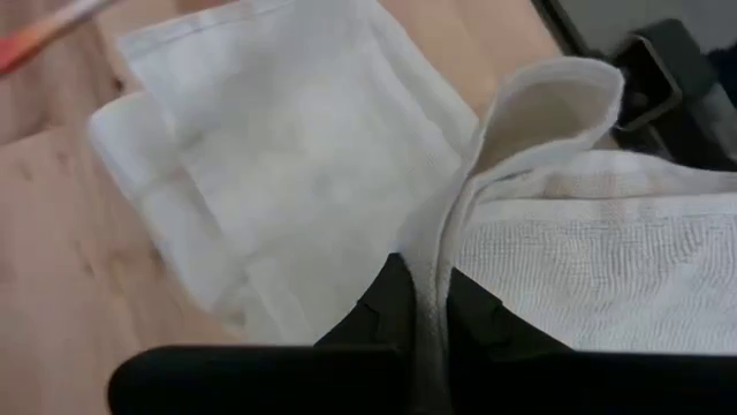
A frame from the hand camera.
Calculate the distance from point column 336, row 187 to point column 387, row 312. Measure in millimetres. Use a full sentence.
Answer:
The real-world distance between point column 336, row 187 and point column 387, row 312 is approximately 161 mm.
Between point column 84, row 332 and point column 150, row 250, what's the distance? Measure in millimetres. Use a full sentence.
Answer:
The vector from point column 84, row 332 to point column 150, row 250 has a length of 54 mm.
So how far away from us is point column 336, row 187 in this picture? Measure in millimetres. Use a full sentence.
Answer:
The distance from the camera to point column 336, row 187 is 225 mm.
